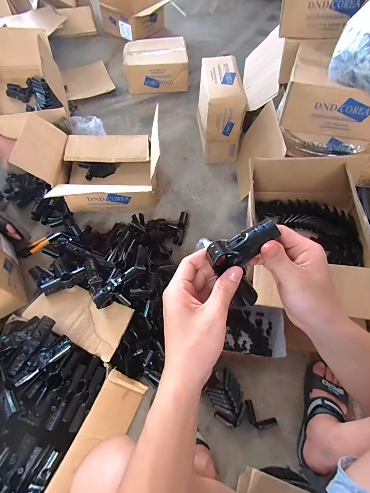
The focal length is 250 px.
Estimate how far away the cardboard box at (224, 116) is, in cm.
103.2
